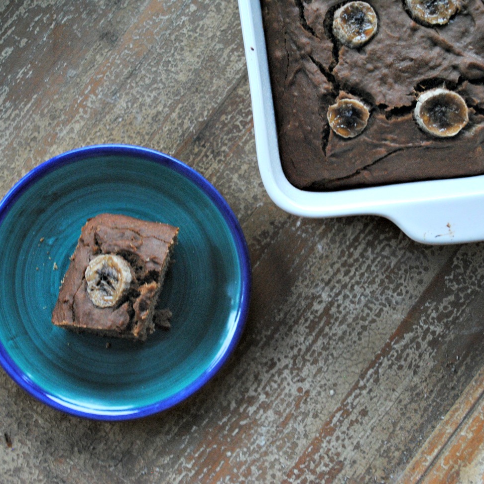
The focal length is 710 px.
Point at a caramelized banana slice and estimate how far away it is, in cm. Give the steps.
Location: (107, 279)
Edge pixels: (98, 306), (115, 254)
Apparent size = √((115 − 98)² + (306 − 254)²) = 55 px
Real size ≈ 3.3 cm
Distance from the camera = focal length × real size ÷ apparent size = 710 × 3.3 ÷ 55 = 42.6 cm
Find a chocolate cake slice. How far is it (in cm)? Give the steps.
Location: (115, 277)
Edge pixels: (84, 332), (147, 222)
Apparent size = √((147 − 84)² + (332 − 222)²) = 127 px
Real size ≈ 7.6 cm
Distance from the camera = focal length × real size ÷ apparent size = 710 × 7.6 ÷ 127 = 42.5 cm
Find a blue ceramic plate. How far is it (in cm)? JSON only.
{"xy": [44, 264], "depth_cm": 46.1}
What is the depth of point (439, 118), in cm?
40.8
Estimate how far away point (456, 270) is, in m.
0.472
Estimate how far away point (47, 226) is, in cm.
46.0
